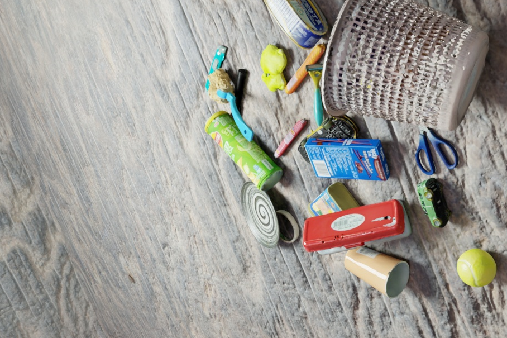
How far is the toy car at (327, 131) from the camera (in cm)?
103.7
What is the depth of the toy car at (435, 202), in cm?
91.9
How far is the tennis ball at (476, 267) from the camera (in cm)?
89.1
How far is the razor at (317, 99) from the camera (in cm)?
102.7
